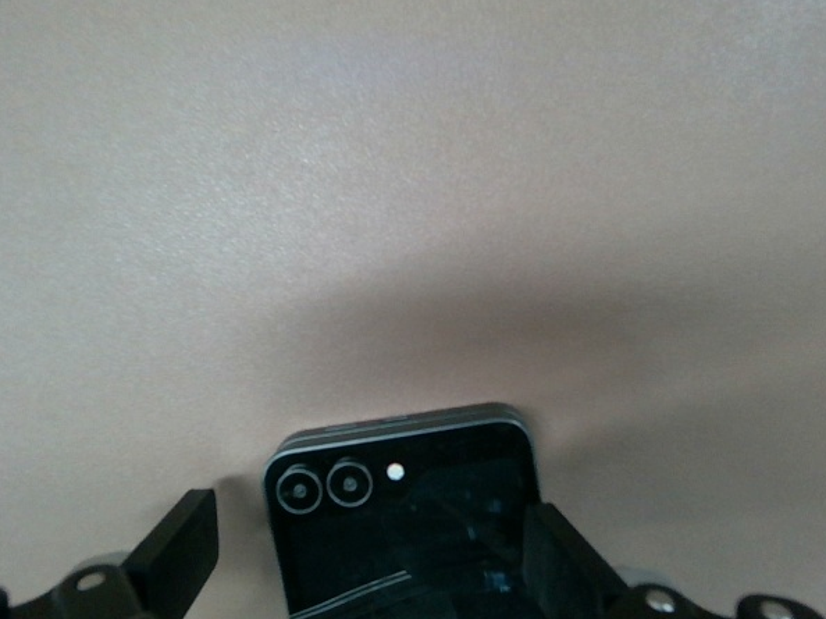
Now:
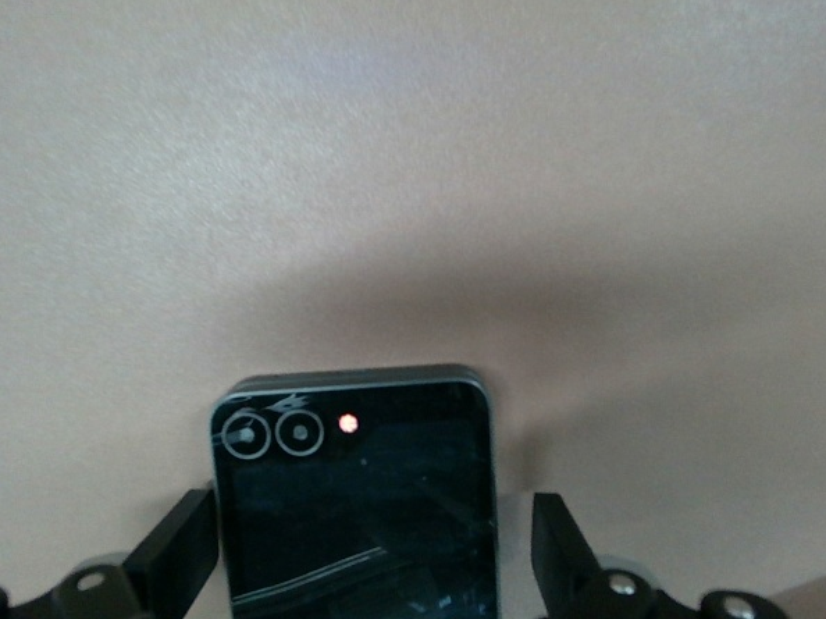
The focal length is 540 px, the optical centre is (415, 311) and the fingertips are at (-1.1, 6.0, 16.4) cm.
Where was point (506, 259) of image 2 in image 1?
[536, 282]
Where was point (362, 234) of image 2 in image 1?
[388, 256]
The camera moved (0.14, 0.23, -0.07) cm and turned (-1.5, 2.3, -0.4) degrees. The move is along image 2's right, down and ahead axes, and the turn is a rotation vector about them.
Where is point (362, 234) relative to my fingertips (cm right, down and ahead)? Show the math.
Match in image 1: (388, 256)
Lens distortion: small
With the camera's turn undone = (388, 256) rotated by (1.5, -2.3, 0.4) degrees = (367, 241)
Parallax in y = 241 - 234 = 7 px, too small to triangulate
Estimated depth ≈ 14.5 cm
Right of the camera = (x - centre x) · depth / focal length = (362 - 415) · 14.5 / 540 = -1.4 cm
Down from the camera = (y - centre y) · depth / focal length = (234 - 311) · 14.5 / 540 = -2.1 cm
Offset = (right, down, depth) - fingertips = (-1.4, -2.1, 14.5) - (-1.1, 6.0, 16.4) = (-0.3, -8.1, -1.9) cm
Would the fingertips close on that exact spot? no
